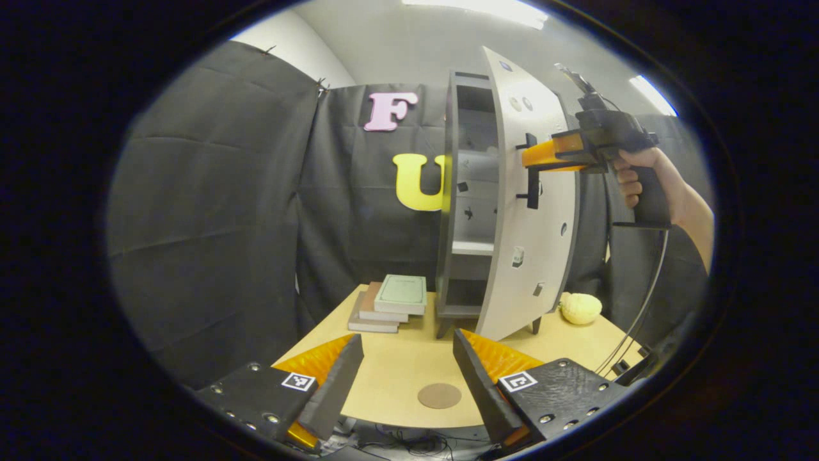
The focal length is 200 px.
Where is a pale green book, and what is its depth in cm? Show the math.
Pixel: (402, 292)
Endpoints: (378, 291), (426, 296)
Size in pixels = sqrt((426 - 378)^2 + (296 - 291)^2) = 48 px
Actual size: about 17.4 cm
Distance = focal length * actual size / size in pixels = 200 * 17.4 / 48 = 72.5 cm
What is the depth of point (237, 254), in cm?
60.9
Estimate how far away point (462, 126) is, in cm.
74.7
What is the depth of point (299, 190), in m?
0.940
